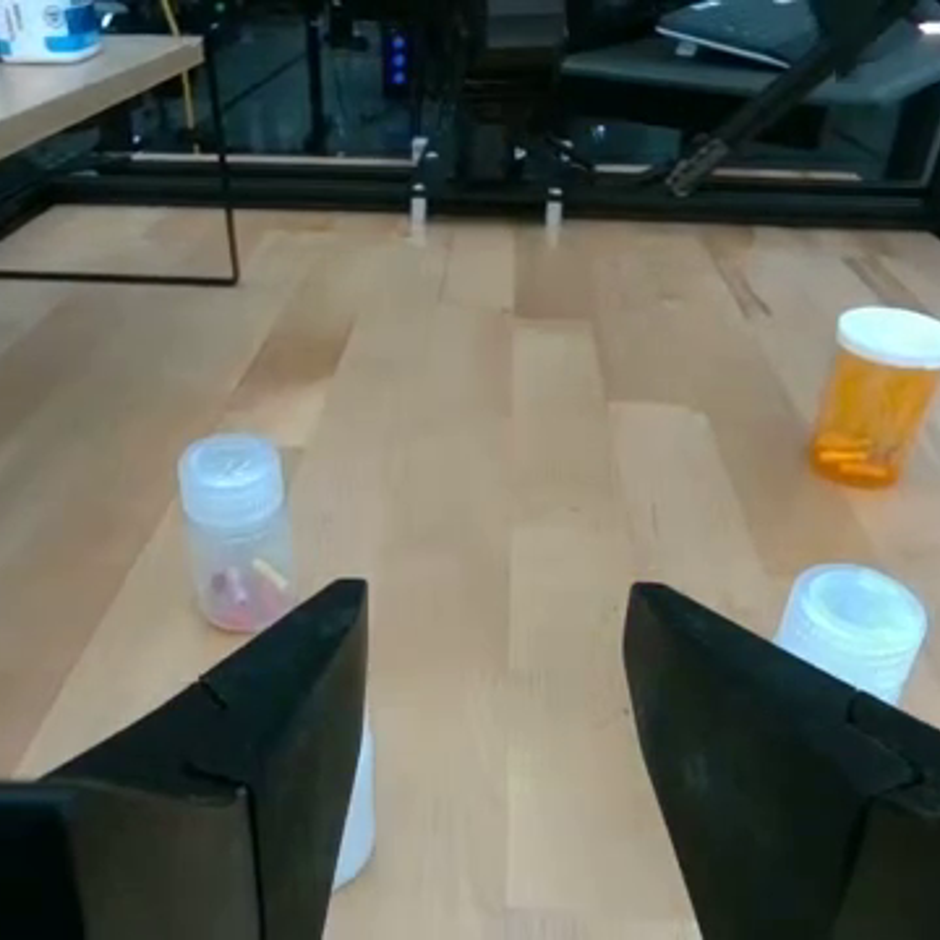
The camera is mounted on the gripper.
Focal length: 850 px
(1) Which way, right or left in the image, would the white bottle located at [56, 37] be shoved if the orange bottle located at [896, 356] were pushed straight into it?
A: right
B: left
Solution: B
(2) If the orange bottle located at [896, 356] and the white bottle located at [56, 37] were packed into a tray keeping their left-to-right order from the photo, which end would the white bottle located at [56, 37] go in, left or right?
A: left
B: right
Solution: A
